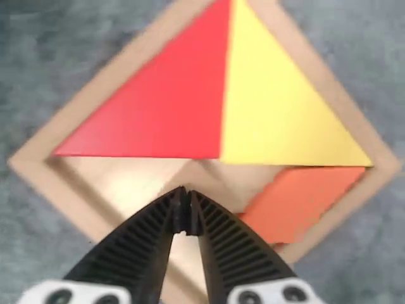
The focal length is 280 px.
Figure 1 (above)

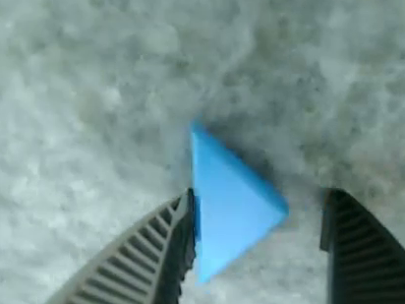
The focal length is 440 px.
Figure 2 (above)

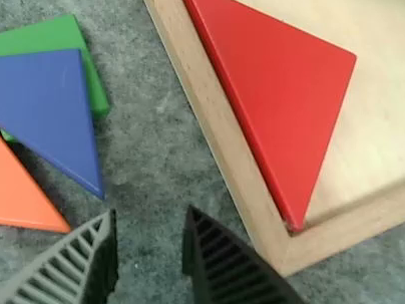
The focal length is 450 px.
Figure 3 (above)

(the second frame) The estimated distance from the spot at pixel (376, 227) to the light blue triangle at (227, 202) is 1.5 in.
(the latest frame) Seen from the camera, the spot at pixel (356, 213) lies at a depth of 5.8 in.
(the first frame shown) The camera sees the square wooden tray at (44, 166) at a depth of 4.6 in.
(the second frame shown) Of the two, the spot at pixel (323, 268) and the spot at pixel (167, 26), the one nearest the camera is the spot at pixel (167, 26).
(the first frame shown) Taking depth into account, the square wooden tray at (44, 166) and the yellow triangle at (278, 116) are 3.9 in apart.
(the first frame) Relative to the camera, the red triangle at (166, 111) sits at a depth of 4.7 in.
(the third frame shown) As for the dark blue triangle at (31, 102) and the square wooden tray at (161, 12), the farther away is the square wooden tray.
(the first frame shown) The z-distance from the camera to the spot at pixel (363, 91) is 5.1 in.
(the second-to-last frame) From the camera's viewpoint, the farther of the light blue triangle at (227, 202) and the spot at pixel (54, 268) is the spot at pixel (54, 268).
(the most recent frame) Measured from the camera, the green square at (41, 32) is 5.5 in away.
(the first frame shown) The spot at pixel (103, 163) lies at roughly 5.0 in from the camera.
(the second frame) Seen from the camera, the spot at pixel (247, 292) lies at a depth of 5.2 in.
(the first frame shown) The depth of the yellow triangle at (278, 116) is 4.9 in.
